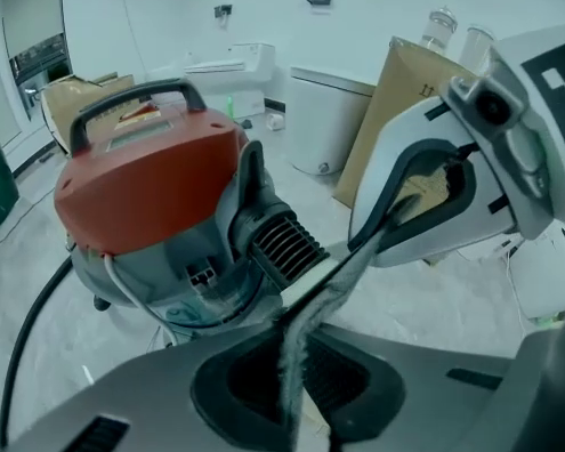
(1) Which is more close to camera, the point at (185, 163) or the point at (301, 79)?
Solution: the point at (185, 163)
(2) Please determine how far apart the point at (448, 280) and the point at (219, 135) are. Give it in centimeters. Round it.
Solution: 94cm
(3) Now find how far the vacuum seen at (144, 176) is from the point at (324, 122). Give it in centimeters. Round it. Write "none" for anything that's not in the picture.
Solution: 73cm
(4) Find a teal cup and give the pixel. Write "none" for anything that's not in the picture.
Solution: none
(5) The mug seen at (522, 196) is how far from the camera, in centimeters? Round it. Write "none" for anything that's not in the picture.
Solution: none
